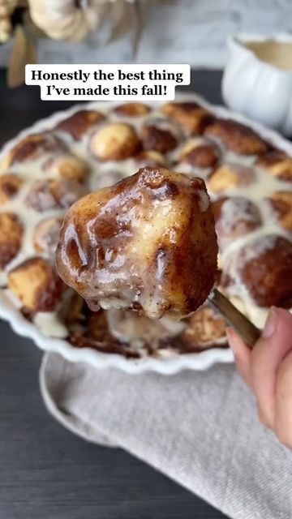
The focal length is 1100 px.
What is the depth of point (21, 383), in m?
0.561
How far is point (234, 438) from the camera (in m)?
0.526
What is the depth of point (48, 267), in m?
0.565
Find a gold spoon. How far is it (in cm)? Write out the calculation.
Location: (234, 318)
Opposite edges: (211, 292), (255, 341)
Apparent span = sqrt((255 - 211)^2 + (341 - 292)^2) = 66 px
Actual span ≈ 2.8 cm
Depth = focal length * actual span / apparent span = 1100 * 2.8 / 66 = 46.7 cm
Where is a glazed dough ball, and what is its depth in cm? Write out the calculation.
Location: (142, 244)
Opposite edges: (56, 260), (213, 231)
Apparent span = sqrt((213 - 56)^2 + (260 - 231)^2) = 160 px
Actual span ≈ 5.7 cm
Depth = focal length * actual span / apparent span = 1100 * 5.7 / 160 = 39.2 cm
